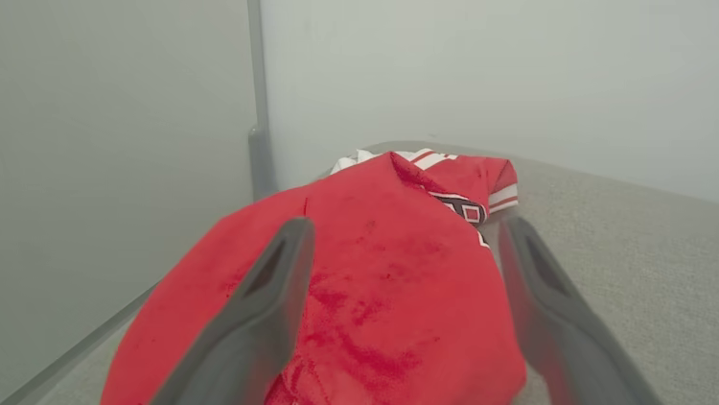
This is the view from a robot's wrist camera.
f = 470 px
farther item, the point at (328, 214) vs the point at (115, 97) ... the point at (115, 97)
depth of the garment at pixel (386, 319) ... 258 mm
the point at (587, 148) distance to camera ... 639 mm
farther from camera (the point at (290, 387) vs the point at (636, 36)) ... the point at (636, 36)
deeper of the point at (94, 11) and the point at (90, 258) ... the point at (90, 258)
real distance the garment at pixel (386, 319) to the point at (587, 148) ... 512 mm
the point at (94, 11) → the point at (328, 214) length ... 485 mm
